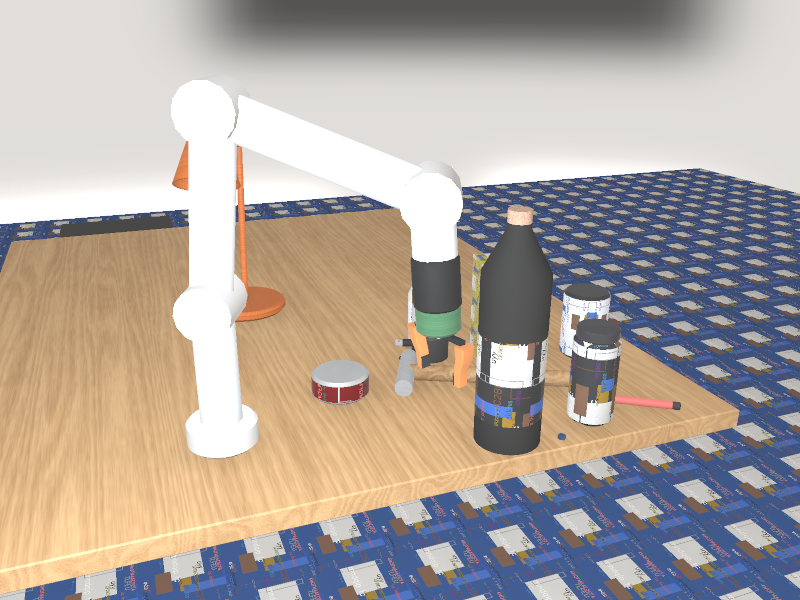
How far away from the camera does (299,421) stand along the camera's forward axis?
1039 mm

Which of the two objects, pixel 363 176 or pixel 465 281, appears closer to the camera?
pixel 363 176

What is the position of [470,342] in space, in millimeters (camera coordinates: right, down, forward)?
(119, 72, 1272)

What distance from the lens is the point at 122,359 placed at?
1.22 meters

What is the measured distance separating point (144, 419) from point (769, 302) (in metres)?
3.36

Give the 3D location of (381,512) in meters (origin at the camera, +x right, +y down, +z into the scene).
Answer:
(-0.051, 0.589, 2.084)

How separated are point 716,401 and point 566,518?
1.06 m

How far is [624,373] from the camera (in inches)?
46.56

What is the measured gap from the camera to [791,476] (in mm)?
2255

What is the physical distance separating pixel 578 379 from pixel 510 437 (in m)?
0.14

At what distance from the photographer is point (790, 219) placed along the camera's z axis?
5.11 metres

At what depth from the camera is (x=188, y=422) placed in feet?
3.17

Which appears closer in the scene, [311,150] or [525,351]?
[311,150]

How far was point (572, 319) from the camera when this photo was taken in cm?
120.9

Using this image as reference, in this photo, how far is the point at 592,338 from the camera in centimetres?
98.3

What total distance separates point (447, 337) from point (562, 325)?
0.40 metres

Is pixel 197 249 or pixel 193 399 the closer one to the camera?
pixel 197 249
